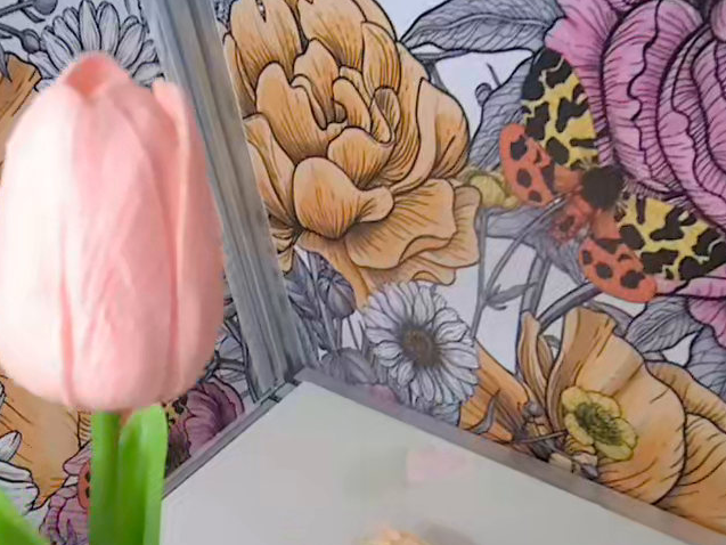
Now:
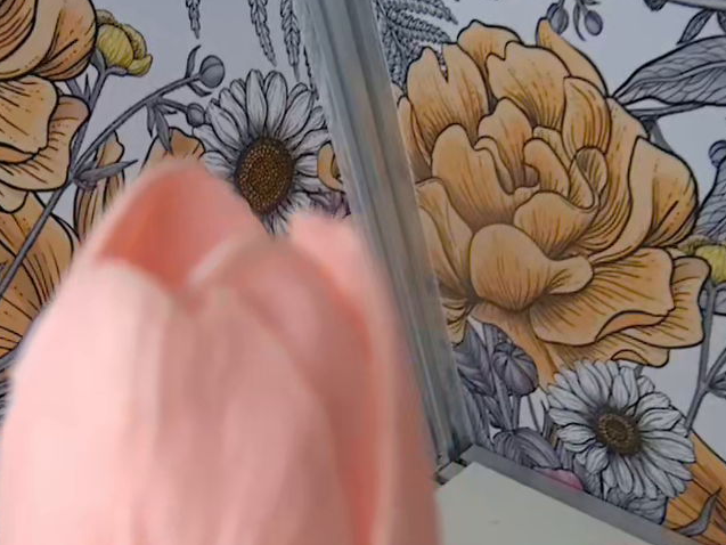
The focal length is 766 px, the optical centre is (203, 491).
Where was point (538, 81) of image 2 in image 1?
[340, 24]
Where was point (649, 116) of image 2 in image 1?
[429, 60]
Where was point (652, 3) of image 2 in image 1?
out of view
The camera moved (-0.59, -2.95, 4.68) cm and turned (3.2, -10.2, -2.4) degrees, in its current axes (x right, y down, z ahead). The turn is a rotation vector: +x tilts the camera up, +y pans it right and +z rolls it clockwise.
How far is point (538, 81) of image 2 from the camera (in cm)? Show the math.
In image 1: (340, 24)
Lens distortion: small, but non-square pixels can throw off triangulation
Estimated depth: about 47.4 cm
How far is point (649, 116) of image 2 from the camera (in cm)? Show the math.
In image 1: (429, 60)
Lens distortion: small, but non-square pixels can throw off triangulation
Estimated depth: about 42.6 cm
